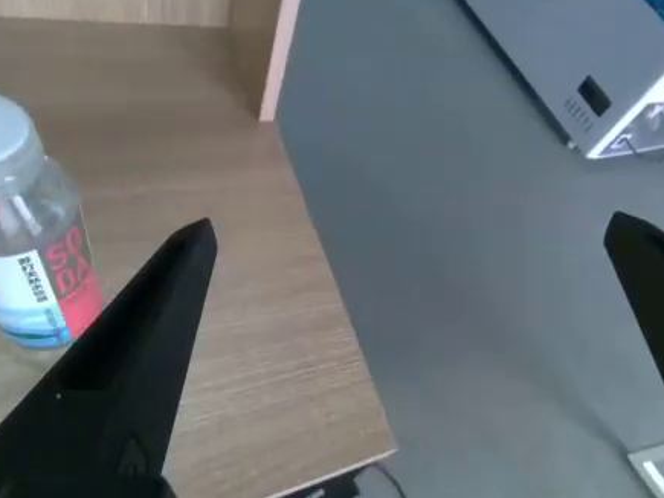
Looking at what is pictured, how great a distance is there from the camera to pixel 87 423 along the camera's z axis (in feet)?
0.233

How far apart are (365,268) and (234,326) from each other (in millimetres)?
976

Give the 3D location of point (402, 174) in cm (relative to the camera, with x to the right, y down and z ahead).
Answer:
(22.7, -23.7, 159.2)

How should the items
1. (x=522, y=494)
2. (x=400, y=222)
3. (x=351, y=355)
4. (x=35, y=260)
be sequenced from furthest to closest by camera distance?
(x=400, y=222) → (x=522, y=494) → (x=351, y=355) → (x=35, y=260)

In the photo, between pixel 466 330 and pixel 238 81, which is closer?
pixel 238 81

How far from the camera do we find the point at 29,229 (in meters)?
0.226

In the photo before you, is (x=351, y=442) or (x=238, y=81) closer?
(x=351, y=442)

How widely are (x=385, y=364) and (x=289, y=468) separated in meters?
0.899

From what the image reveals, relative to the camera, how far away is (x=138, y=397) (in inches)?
3.16

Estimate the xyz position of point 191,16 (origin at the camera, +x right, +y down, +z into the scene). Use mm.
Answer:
(-149, -250, 551)

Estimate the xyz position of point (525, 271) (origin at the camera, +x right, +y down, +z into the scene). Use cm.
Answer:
(61.0, 6.9, 152.9)

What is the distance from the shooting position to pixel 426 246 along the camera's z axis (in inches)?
57.71

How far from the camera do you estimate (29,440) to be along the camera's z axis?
6.9 cm

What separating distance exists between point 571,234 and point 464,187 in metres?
0.422

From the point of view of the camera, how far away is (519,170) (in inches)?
69.56

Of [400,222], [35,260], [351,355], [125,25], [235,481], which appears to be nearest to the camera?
[35,260]

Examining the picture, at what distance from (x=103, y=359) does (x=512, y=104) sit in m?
2.101

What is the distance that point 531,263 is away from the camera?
1556 mm

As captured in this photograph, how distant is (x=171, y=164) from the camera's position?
0.461 metres

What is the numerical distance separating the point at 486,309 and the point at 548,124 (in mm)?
974

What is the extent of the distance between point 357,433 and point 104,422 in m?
0.335

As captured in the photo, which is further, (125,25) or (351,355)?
(125,25)

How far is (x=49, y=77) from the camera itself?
470 millimetres
